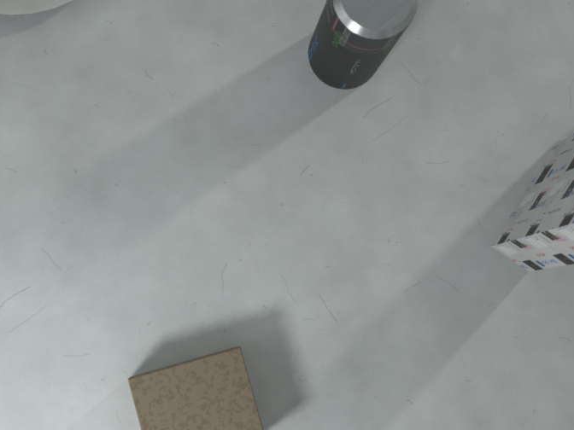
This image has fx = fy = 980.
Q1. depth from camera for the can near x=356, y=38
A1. Roughly 59.9 cm

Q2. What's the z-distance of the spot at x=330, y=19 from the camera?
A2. Roughly 60.9 cm

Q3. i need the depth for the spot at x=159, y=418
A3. Roughly 64.8 cm

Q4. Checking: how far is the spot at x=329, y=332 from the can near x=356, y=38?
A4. Roughly 21.7 cm

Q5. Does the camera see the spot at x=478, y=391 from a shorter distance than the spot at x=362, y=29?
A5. Nope

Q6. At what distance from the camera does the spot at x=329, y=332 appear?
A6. Roughly 69.9 cm

